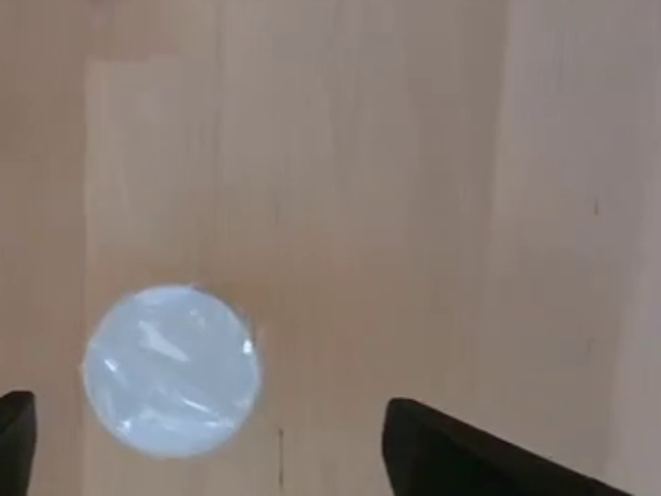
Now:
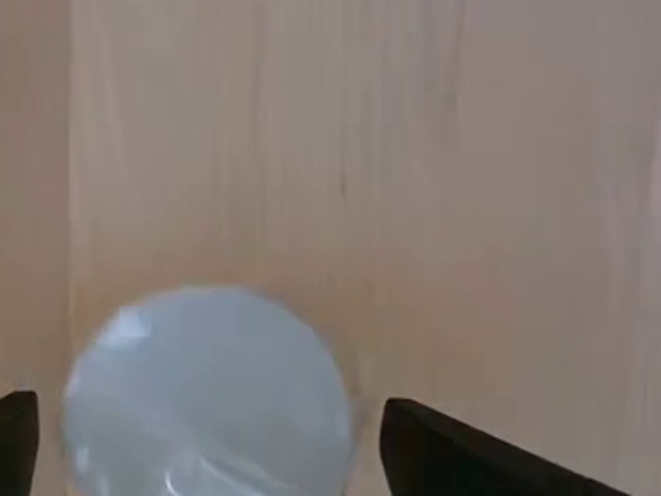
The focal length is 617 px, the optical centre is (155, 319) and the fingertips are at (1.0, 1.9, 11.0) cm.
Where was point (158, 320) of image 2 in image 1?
[144, 310]
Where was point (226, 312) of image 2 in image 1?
[189, 305]
